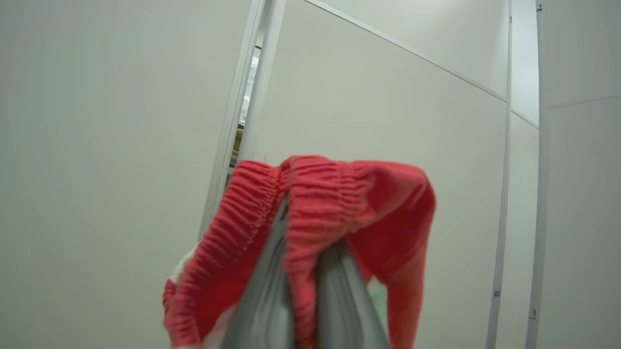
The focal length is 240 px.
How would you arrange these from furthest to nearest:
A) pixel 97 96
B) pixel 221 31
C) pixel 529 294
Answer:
pixel 529 294 → pixel 221 31 → pixel 97 96

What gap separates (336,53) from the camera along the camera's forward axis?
63.0cm

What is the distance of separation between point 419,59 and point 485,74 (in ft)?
1.186

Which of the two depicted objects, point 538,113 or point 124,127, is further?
point 538,113

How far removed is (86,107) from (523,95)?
1.377m

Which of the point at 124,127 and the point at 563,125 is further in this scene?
the point at 563,125

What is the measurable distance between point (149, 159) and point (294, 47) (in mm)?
415

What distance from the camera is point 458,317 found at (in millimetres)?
794

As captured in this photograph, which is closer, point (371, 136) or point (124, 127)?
point (124, 127)

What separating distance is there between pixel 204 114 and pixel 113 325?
0.438 metres

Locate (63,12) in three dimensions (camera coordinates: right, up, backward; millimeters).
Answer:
(-445, 297, -400)

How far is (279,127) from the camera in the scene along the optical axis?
0.563 metres

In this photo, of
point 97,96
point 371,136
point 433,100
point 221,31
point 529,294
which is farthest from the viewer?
point 529,294

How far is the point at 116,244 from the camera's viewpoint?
429 millimetres

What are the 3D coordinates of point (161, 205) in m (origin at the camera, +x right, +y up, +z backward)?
(-0.288, -0.061, -0.463)

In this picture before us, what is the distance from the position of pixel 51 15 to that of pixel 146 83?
7.62 inches

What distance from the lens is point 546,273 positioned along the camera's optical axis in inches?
30.01

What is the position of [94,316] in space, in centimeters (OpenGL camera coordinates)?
(-38.5, -25.8, -40.8)

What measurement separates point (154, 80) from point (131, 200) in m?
0.238

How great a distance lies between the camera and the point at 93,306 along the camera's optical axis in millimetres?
409

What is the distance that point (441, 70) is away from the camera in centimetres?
78.9

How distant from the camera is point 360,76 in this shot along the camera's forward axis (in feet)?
2.155

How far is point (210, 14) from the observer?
0.514 metres
